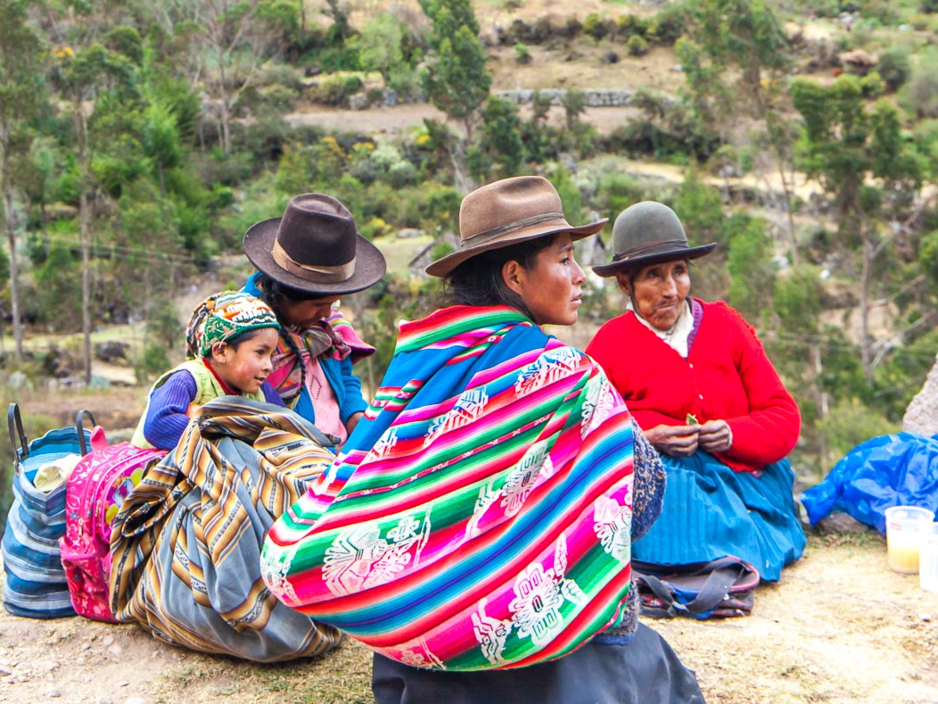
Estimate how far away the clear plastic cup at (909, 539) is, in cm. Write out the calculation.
Edge pixels: (909, 506), (909, 574)
Actual size ≈ 25.9 cm
Size in the image = 574 - 506 = 68 px
Focal length ≈ 1000 px
Depth = focal length * actual size / size in the image = 1000 * 25.9 / 68 = 380.9 cm
